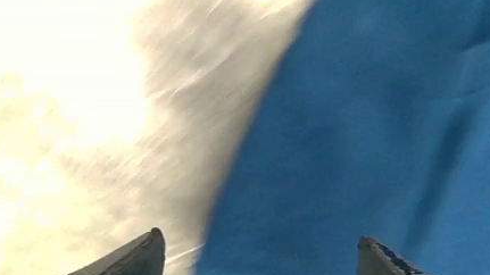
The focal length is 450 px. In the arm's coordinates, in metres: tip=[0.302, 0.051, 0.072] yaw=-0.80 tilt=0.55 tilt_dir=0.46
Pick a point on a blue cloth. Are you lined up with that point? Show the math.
Blue cloth: at (449, 117)
Going straight down, the gripper lands at: (240, 184)
Gap right in the image ≈ 0.096 m
Gap up in the image ≈ 0.030 m
Image right, in the arm's axes = (cos(yaw), sin(yaw)) = (cos(-0.80), sin(-0.80)) = (0.697, -0.717)
Image up, in the arm's axes = (-sin(yaw), cos(yaw)) = (0.717, 0.697)
Move = gap right · image right + gap up · image up = 0.096 · (0.697, -0.717) + 0.030 · (0.717, 0.697) = (0.088, -0.048) m
Goal = tip + move = (0.302, 0.051) + (0.088, -0.048) = (0.390, 0.003) m
Distance to move = √(0.088² + (-0.048)²) = 0.100 m
Lined up (within 0.02 m)? 0.100 ≥ 0.02, so no
